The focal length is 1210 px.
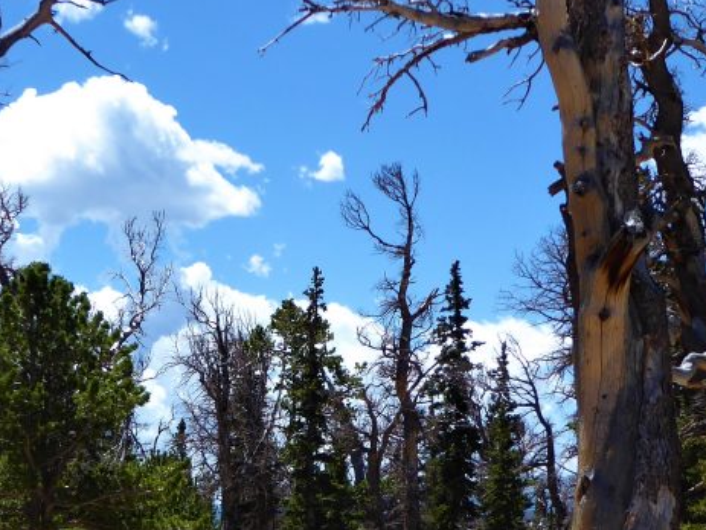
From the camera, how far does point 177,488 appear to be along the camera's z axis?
19.6m

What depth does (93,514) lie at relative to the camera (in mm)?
19514

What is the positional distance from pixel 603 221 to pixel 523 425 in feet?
107

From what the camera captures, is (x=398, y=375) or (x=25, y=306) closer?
(x=25, y=306)

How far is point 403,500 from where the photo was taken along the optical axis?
35269 mm

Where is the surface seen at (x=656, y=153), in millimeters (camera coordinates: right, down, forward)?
(2703, -987, 11320)

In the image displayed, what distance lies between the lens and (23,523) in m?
19.2

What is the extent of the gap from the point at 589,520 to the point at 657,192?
534cm

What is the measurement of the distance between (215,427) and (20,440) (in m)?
21.0

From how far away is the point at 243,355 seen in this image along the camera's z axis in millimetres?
39570

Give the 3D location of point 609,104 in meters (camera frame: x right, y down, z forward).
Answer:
(2.05, -1.28, 10.19)

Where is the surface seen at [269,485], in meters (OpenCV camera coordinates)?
(-2.62, 6.89, 37.54)

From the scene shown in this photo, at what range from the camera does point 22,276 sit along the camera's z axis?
1949 cm

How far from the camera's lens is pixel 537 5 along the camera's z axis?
10.6m

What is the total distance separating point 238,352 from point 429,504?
311 inches

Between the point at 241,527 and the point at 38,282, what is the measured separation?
21.7 metres

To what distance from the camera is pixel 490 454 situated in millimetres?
35234

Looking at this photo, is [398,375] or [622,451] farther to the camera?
[398,375]

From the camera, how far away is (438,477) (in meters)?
37.2

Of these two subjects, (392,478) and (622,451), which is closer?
(622,451)

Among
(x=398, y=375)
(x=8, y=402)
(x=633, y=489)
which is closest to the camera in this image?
(x=633, y=489)

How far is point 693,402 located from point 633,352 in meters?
20.2

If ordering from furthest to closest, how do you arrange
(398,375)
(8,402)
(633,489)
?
(398,375) → (8,402) → (633,489)
